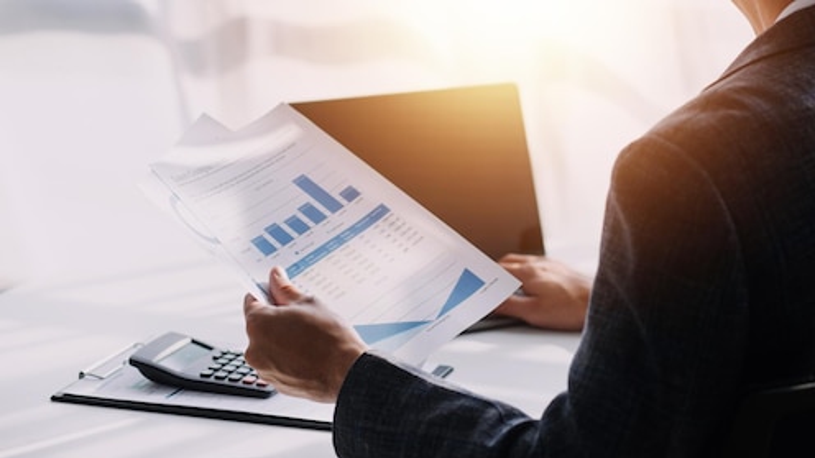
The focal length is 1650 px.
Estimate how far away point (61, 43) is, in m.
1.660
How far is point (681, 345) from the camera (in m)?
0.979
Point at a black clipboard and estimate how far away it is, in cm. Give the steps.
Pixel: (191, 403)
Opposite edges: (56, 393), (444, 376)
Size in the image = √((444 − 56)² + (393 − 376)²) = 388 px
Physical size ≈ 30.8 cm
Distance = focal length × physical size / size in the image = 1650 × 30.8 / 388 = 131.0 cm
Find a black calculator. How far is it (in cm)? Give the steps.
Pixel: (197, 366)
Opposite edges: (135, 352), (273, 388)
Size in the image = √((273 − 135)² + (388 − 352)²) = 143 px
Physical size ≈ 11.5 cm
Distance = focal length × physical size / size in the image = 1650 × 11.5 / 143 = 132.7 cm
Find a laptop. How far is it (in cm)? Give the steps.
Pixel: (449, 160)
Opposite edges: (291, 104), (541, 229)
Size in the image = √((541 − 291)² + (229 − 104)²) = 280 px
Physical size ≈ 26.3 cm
Distance = focal length × physical size / size in the image = 1650 × 26.3 / 280 = 155.0 cm
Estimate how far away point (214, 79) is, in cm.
174.9
